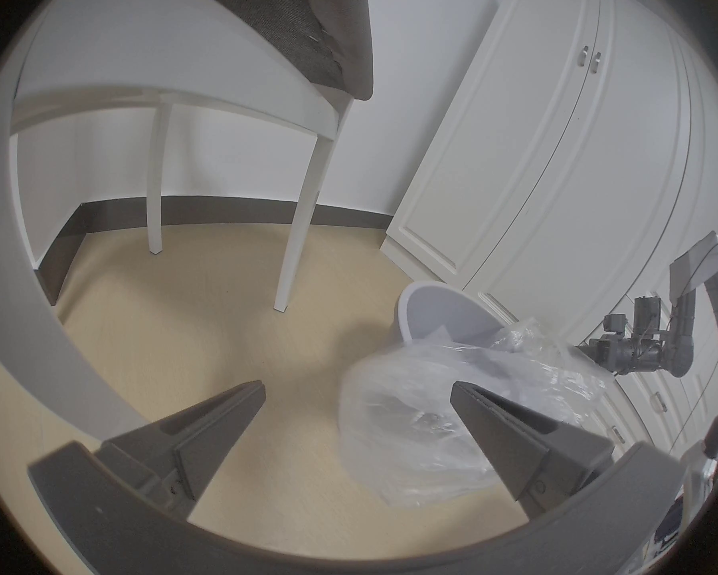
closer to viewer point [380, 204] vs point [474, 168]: point [474, 168]
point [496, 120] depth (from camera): 473 mm
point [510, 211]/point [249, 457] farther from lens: point [510, 211]
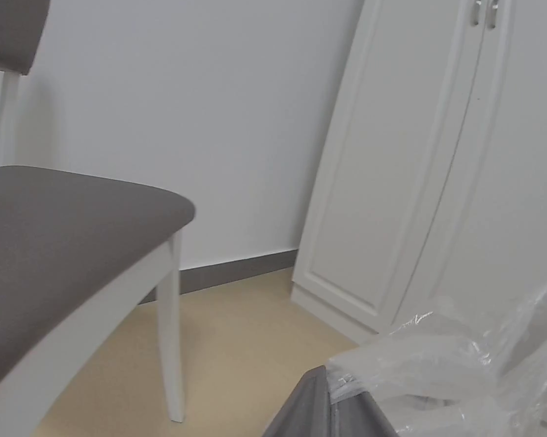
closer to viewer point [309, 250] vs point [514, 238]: point [514, 238]
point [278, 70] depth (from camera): 822 mm
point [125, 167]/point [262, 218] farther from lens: point [262, 218]
